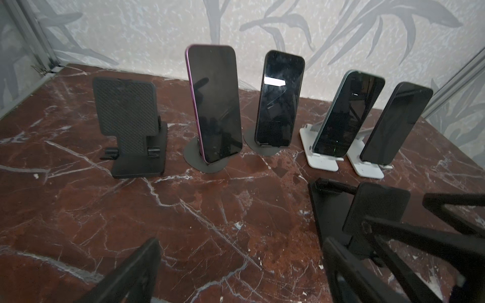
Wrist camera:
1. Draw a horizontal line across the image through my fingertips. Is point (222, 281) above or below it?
Below.
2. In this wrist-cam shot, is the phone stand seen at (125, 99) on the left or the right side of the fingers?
Left.
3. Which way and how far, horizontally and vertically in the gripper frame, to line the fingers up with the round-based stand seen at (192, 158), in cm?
8.5 cm left, 5.7 cm down.
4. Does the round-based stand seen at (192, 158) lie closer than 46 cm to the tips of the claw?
Yes.
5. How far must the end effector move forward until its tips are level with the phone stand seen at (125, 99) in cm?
15.6 cm.
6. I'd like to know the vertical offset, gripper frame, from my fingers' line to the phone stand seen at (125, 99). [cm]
4.5 cm up.
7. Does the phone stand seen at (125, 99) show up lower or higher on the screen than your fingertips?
Higher.
